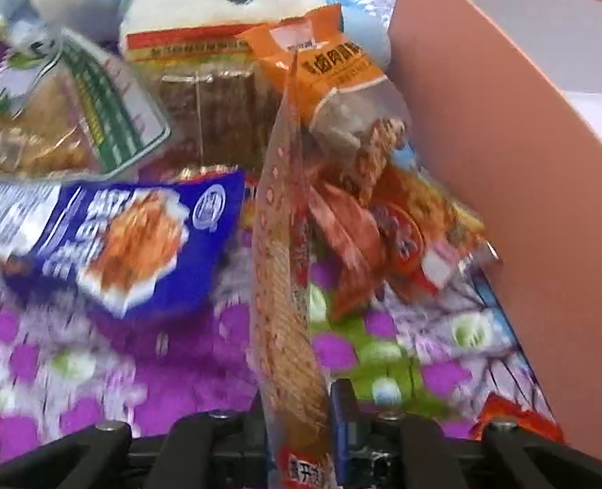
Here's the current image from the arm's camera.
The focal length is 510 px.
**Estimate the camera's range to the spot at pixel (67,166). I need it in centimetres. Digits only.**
28

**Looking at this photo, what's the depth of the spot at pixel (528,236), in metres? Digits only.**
0.24

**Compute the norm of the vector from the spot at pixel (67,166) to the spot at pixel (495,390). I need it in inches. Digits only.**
11

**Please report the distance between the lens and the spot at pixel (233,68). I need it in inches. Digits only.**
11

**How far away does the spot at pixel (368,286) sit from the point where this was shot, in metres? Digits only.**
0.25

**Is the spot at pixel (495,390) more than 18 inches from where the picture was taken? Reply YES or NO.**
NO

